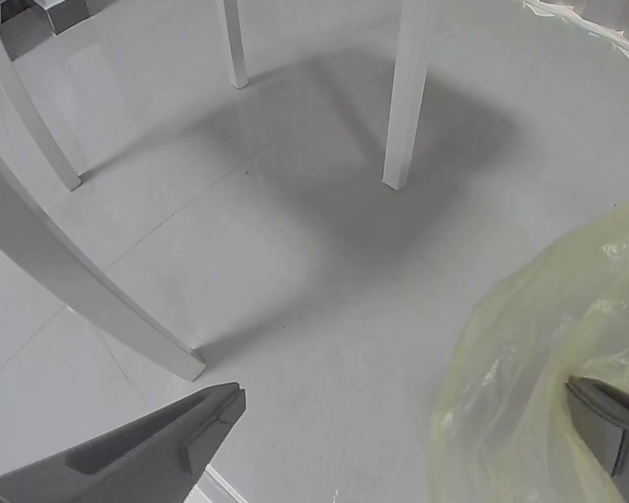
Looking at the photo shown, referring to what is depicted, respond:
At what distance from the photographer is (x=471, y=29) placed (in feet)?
2.420

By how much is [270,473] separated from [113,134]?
0.570 meters

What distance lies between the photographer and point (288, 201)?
17.84 inches

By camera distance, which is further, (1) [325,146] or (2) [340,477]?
(1) [325,146]

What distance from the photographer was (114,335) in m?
0.229

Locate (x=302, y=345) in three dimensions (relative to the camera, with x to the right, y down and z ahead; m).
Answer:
(-0.014, 0.096, 0.353)

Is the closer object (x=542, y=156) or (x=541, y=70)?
(x=542, y=156)

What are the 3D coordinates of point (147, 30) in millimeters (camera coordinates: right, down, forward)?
(-479, -574, 807)

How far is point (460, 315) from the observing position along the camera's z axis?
351 millimetres

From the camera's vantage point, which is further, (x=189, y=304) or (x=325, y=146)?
(x=325, y=146)

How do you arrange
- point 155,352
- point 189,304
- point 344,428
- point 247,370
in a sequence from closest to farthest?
point 155,352 → point 344,428 → point 247,370 → point 189,304

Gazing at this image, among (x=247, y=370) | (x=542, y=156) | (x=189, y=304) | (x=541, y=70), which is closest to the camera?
(x=247, y=370)

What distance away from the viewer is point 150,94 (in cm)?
62.0

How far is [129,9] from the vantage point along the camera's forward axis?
93.6 cm

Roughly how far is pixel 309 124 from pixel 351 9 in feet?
1.774

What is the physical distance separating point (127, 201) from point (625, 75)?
1.196 m

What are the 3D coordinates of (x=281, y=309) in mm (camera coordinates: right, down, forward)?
(-35, 62, 375)

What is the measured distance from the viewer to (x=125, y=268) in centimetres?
41.8

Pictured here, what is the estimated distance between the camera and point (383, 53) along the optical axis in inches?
25.84

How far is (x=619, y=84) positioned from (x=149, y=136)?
3.531 ft

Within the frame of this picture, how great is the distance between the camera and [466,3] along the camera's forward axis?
2.812 ft

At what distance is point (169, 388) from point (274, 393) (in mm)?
109

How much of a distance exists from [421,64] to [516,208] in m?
0.247
